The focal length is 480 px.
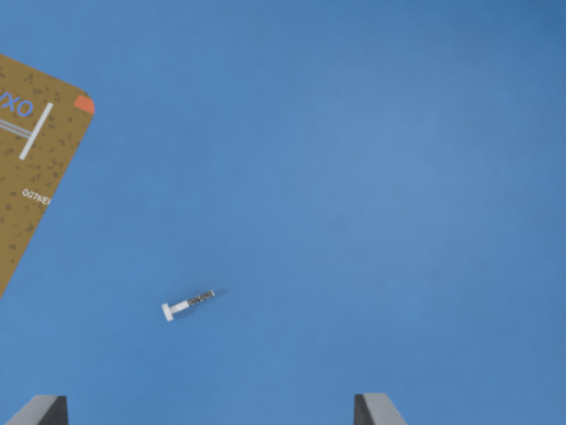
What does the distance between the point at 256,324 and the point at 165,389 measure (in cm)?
6.2

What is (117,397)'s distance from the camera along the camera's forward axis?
10.27 inches

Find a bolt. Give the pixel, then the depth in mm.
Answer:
(185, 305), 271 mm

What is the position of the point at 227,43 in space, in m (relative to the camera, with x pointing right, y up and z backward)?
(-0.036, 0.109, -0.313)

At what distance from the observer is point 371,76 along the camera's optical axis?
13.11 inches

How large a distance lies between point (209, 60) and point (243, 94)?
0.03 m

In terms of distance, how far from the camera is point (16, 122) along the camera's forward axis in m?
0.27

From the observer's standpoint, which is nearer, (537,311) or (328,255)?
(328,255)

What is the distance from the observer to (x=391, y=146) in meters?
0.33

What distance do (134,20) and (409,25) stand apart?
0.619 ft

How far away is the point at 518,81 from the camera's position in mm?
361

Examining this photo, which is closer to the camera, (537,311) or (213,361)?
(213,361)

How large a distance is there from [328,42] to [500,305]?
20.9 cm

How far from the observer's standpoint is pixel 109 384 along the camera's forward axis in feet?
0.86

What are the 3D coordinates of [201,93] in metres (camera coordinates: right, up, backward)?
(-0.052, 0.075, -0.303)

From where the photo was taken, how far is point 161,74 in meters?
0.30

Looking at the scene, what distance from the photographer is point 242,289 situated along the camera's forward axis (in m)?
0.29
